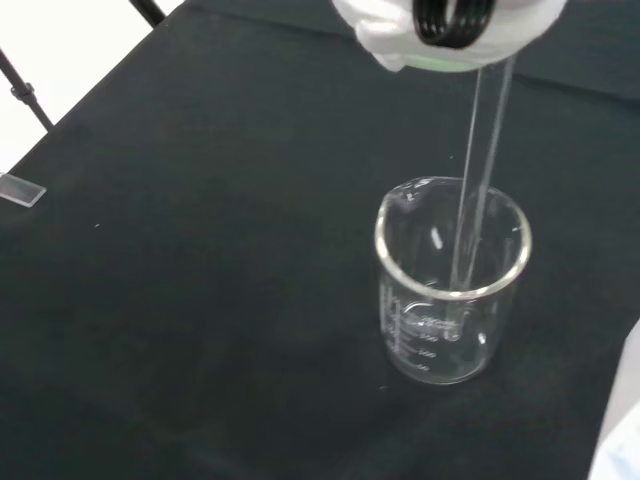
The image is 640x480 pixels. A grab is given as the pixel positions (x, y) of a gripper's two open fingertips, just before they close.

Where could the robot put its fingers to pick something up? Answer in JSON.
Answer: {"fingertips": [[355, 255], [543, 281]]}

